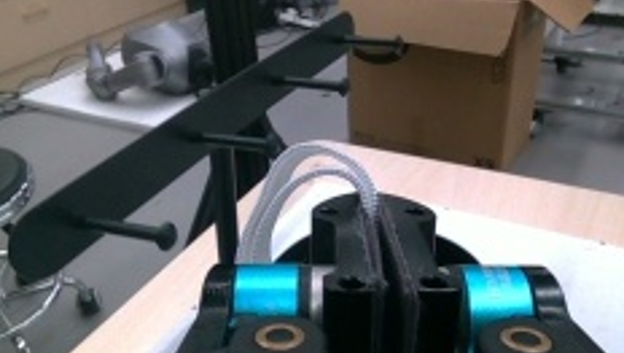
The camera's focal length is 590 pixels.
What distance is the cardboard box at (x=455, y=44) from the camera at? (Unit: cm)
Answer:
Maybe 153.9 centimetres.
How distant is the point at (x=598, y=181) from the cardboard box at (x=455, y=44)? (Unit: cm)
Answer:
roughly 58.4 centimetres
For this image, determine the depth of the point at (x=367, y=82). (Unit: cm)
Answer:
Approximately 180.9 centimetres.
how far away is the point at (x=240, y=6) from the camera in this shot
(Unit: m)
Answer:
It's about 1.288 metres away.
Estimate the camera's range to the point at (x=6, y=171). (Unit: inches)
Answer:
The camera is 43.0 inches from the point at (x=6, y=171).
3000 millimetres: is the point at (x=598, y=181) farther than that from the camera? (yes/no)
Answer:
No.
